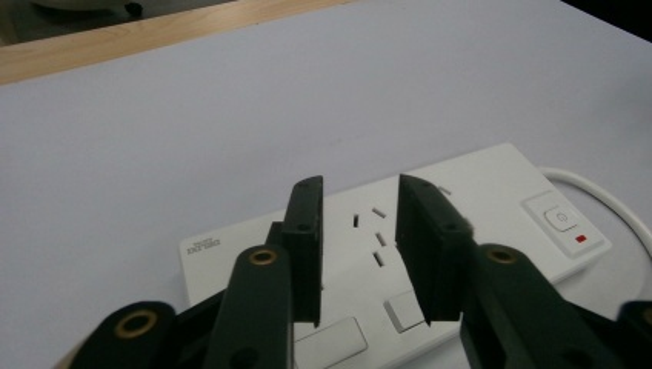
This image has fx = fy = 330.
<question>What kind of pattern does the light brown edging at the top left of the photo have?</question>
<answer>Wood grain</answer>
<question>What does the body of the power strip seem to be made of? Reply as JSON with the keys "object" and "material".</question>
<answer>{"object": "power strip", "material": "plastic"}</answer>
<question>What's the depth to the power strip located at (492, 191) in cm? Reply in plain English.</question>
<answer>Close to 19.4 centimeters.</answer>
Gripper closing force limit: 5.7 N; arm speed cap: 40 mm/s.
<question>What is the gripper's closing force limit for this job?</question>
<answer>The gripper's closing force limit is 5.7 N.</answer>
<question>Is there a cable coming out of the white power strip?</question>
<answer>Yes, there is.</answer>
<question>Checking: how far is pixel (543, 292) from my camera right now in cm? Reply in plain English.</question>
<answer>6.0 centimeters from the camera.</answer>
